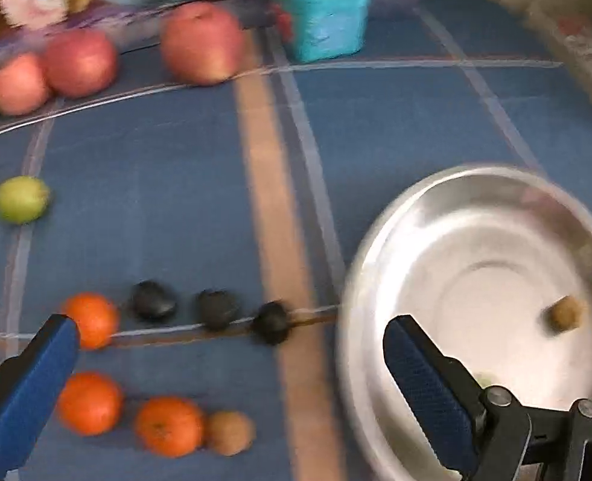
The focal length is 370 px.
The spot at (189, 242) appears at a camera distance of 237 mm.
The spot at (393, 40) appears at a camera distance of 345 mm.
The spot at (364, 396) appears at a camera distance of 172 mm.
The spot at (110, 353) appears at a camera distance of 204 mm.
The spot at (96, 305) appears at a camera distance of 194 mm.
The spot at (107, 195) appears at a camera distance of 251 mm.
